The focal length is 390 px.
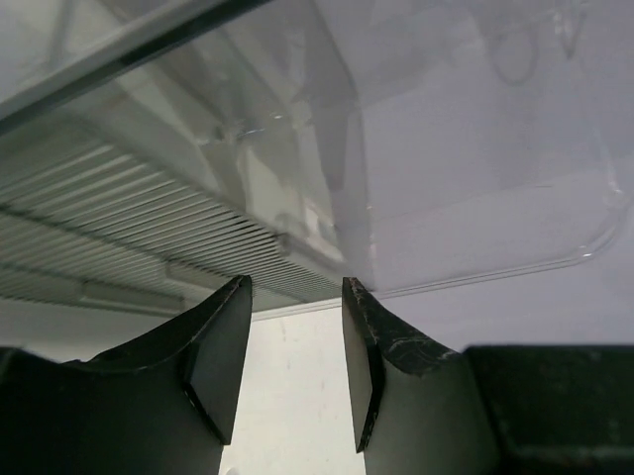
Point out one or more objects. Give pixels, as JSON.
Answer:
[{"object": "grey-tinted trays", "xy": [322, 148]}]

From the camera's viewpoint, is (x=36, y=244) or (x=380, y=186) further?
(x=380, y=186)

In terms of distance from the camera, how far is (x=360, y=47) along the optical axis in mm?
285

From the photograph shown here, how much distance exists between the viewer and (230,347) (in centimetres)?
11.0

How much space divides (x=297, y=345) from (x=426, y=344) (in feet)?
1.452

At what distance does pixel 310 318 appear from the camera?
570mm

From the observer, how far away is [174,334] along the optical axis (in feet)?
0.289

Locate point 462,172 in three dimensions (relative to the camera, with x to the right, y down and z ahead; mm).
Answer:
(122, -55, 310)

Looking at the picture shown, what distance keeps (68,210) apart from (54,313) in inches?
5.33

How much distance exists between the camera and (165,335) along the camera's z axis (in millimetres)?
88

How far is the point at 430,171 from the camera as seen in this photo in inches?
12.25

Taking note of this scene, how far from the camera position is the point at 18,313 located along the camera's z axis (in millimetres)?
203

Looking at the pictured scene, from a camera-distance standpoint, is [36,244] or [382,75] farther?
[382,75]

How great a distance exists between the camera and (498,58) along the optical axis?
283 millimetres

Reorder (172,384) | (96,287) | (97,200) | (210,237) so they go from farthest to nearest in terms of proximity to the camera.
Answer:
(96,287)
(210,237)
(97,200)
(172,384)

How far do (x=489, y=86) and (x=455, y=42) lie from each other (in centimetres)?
4.2

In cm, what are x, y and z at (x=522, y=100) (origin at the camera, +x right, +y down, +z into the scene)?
(16.0, -10.6, 28.9)

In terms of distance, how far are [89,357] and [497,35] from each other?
35.1cm
